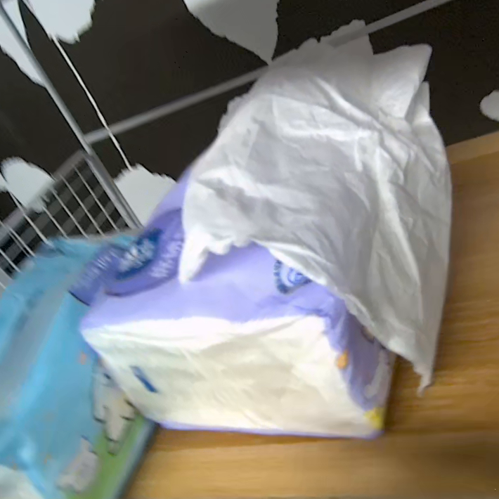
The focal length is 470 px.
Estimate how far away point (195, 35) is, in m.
0.382
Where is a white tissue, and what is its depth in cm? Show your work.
Position in the image: (322, 175)
Endpoints: (185, 199), (449, 217)
Apparent span = √((449 − 185)² + (217 − 199)²) = 265 px
True span ≈ 8.8 cm
Distance = focal length × true span / apparent span = 470 × 8.8 / 265 = 15.6 cm
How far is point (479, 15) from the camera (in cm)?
30.8
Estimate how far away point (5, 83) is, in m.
0.490
